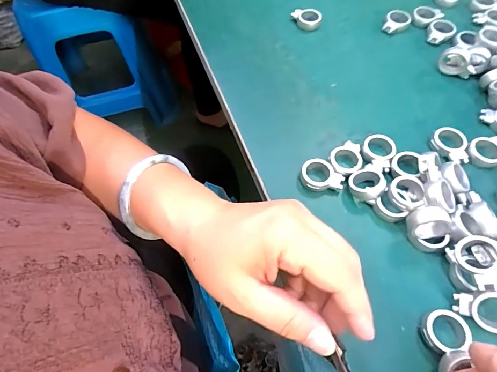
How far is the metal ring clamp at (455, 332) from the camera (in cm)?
21.1
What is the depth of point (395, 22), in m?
0.37
